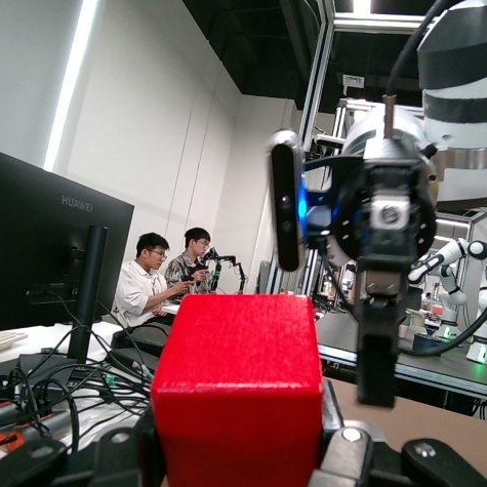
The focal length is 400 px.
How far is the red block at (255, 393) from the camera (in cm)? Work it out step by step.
Actual span ≈ 4.7 cm
Endpoints: (152, 393), (321, 393)
Span in the image = 321 - 152 = 169 px
Depth = focal length * actual span / span in the image = 400 * 4.7 / 169 = 11.1 cm
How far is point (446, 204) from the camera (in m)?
0.34
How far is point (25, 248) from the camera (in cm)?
75.6
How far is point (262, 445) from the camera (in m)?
0.12
